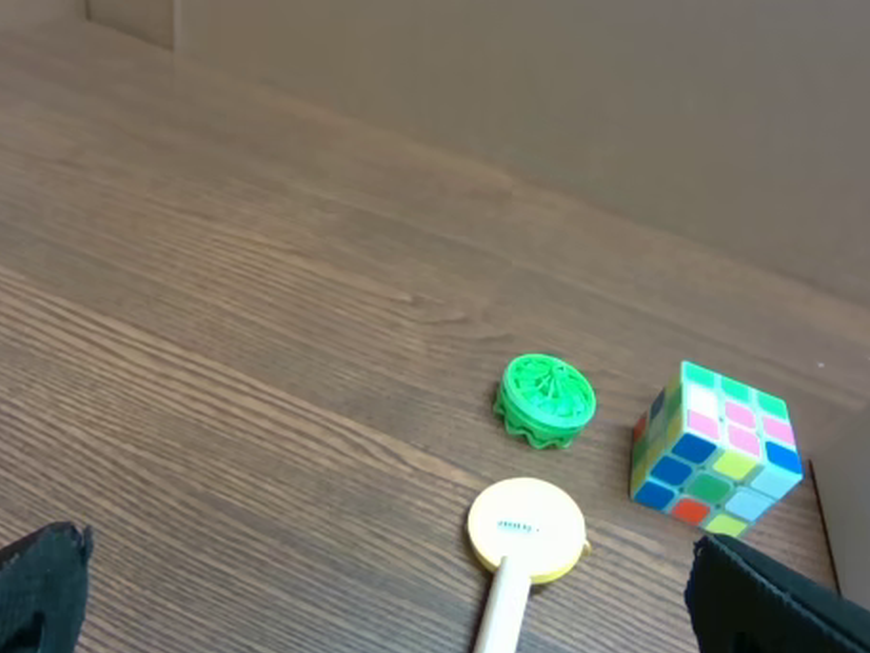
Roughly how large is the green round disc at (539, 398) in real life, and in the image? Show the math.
Actual span ≈ 4.9 cm
Edges: (502, 378), (586, 424)
Span in the image = √((586 - 502)² + (424 - 378)²) = 96 px
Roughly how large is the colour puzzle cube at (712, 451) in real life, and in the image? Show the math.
Actual span ≈ 7.9 cm
Edges: (639, 421), (794, 486)
Span in the image = √((794 - 639)² + (486 - 421)²) = 168 px
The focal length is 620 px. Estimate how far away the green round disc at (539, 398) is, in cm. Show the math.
Depth = focal length · actual span / span in the image = 620 · 4.9 / 96 = 31.6 cm
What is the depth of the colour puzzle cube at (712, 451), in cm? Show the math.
Depth = focal length · actual span / span in the image = 620 · 7.9 / 168 = 29.2 cm
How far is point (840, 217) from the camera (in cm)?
53.0
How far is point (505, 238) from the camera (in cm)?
49.8
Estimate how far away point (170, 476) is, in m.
0.27
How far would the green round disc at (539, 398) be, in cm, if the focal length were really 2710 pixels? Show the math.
Depth = focal length · actual span / span in the image = 2710 · 4.9 / 96 = 138.3 cm
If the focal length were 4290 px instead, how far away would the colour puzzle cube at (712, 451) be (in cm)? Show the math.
Depth = focal length · actual span / span in the image = 4290 · 7.9 / 168 = 201.7 cm
